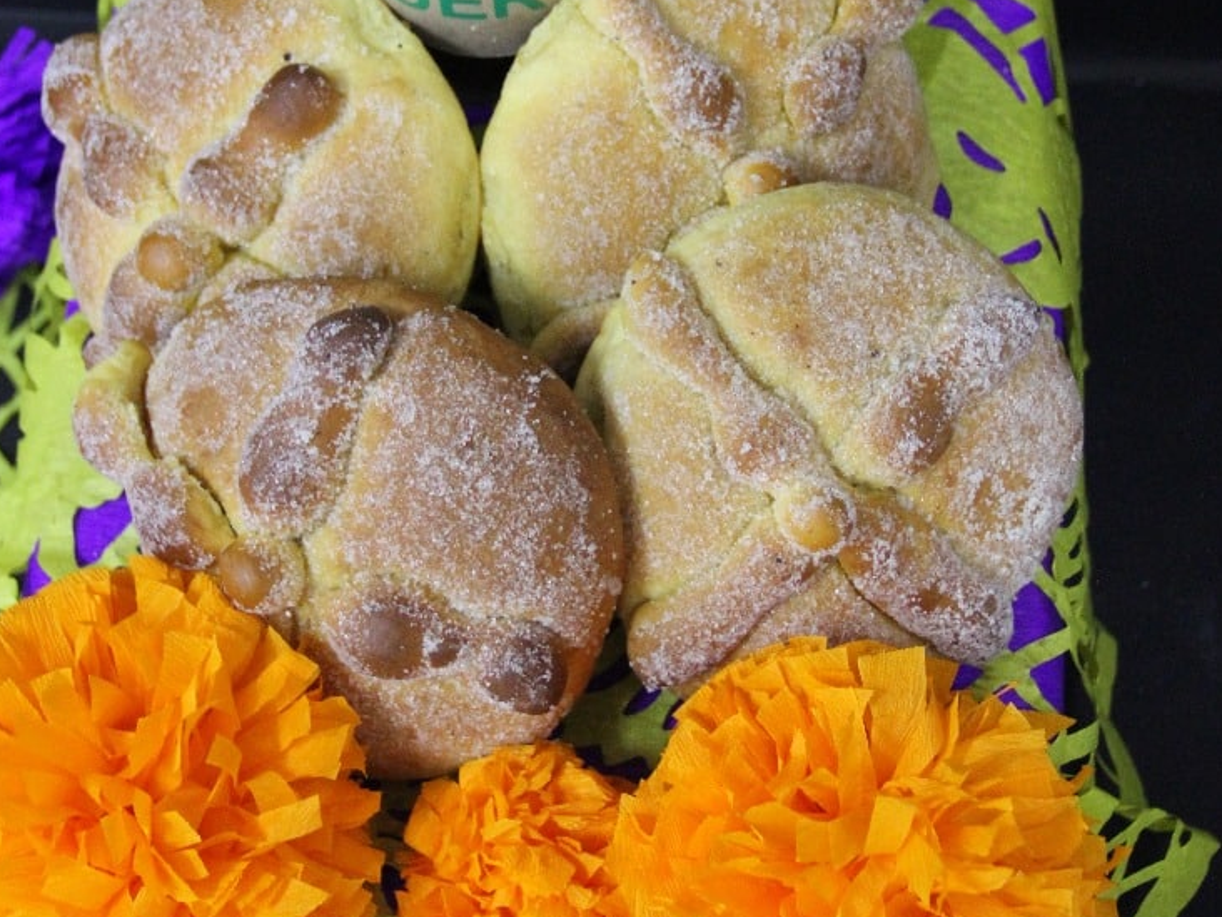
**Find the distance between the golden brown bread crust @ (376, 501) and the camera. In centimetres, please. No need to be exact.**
about 60 cm

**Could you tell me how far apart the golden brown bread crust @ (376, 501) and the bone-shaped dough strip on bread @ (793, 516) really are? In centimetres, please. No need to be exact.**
about 9 cm

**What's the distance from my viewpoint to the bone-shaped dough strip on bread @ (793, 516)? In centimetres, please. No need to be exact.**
about 61 cm

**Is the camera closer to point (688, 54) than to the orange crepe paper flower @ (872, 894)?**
no

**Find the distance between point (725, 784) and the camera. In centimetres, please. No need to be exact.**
about 58 cm

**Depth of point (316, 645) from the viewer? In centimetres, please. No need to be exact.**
about 61 cm

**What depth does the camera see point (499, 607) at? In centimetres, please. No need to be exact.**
about 61 cm

